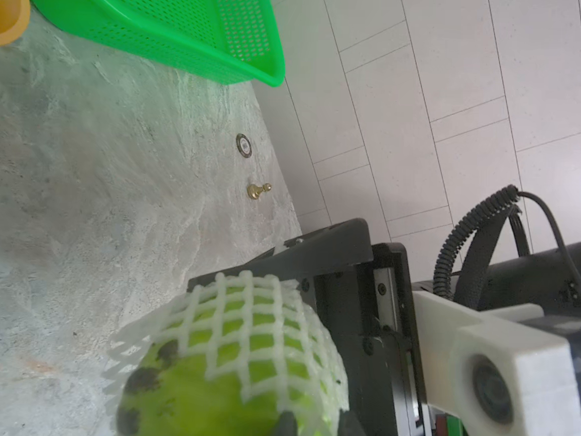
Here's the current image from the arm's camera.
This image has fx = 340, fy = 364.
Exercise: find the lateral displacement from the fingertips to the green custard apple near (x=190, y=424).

left: 1.3 inches

